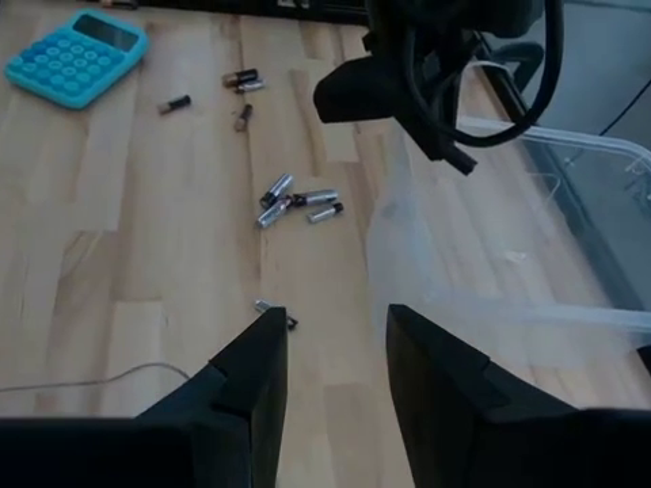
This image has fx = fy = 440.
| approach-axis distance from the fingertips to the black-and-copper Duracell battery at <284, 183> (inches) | 15.3 |
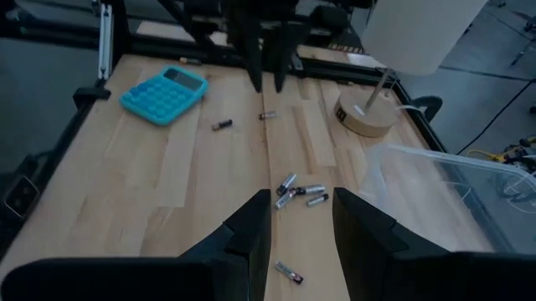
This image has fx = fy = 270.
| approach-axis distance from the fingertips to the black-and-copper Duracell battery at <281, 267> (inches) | 7.8 |
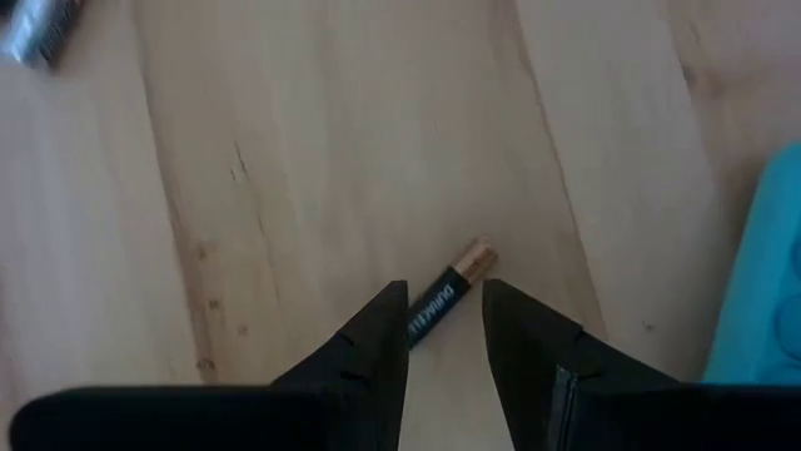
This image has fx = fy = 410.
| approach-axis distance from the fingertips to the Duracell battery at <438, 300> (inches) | 0.8 |
